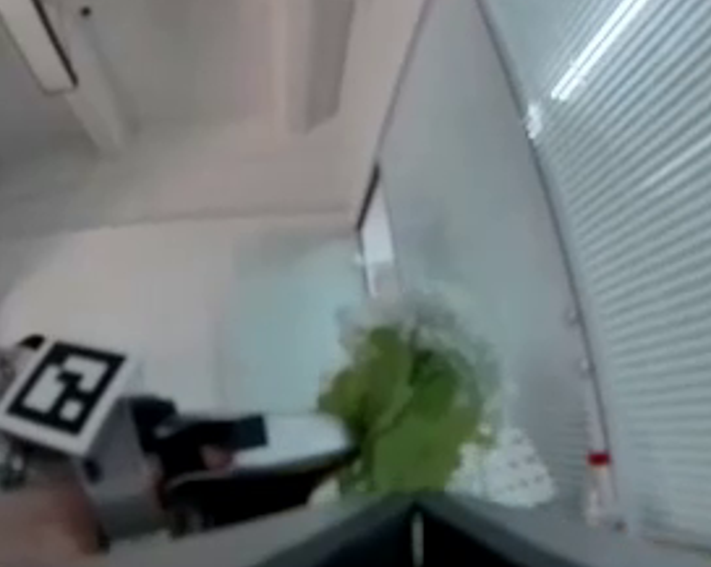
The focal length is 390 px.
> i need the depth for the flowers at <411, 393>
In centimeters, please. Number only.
20.1
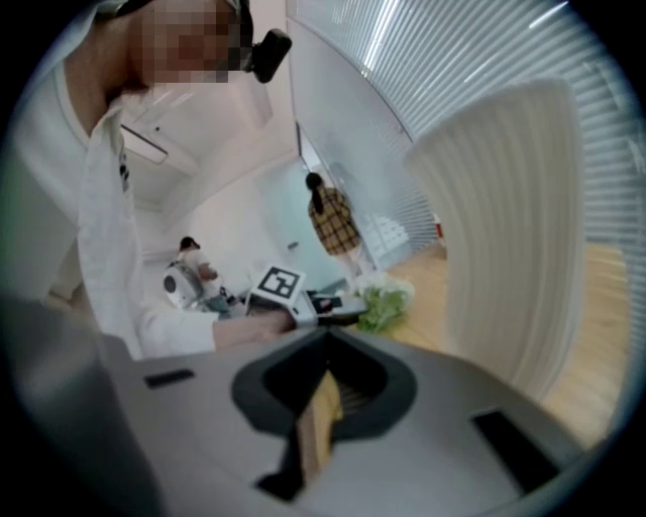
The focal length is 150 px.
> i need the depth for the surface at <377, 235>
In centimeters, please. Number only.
119.4
